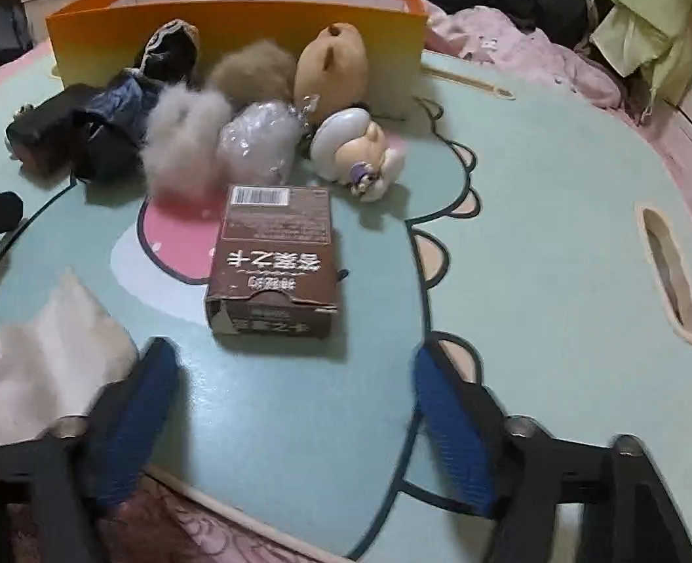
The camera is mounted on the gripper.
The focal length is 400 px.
Camera-wise, the mint lap table seen at (x=544, y=209) or the brown carton seen at (x=272, y=262), which is closer? Answer: the brown carton
Camera-wise, the pink bed seen at (x=525, y=49) or the orange box seen at (x=242, y=18), which is closer? Answer: the orange box
Camera-wise, pixel (x=525, y=151) or the plush bear seen at (x=331, y=65), which is closer? Answer: the plush bear seen at (x=331, y=65)
Camera-wise, the small figurine seen at (x=360, y=156) or pixel (x=293, y=229), which is closer? Answer: pixel (x=293, y=229)
Camera-wise, the fluffy white toy seen at (x=183, y=142) or the white cloth seen at (x=33, y=379), which is closer? Answer: the white cloth
Camera-wise, pixel (x=37, y=113) or pixel (x=54, y=413), which is closer? Answer: pixel (x=54, y=413)
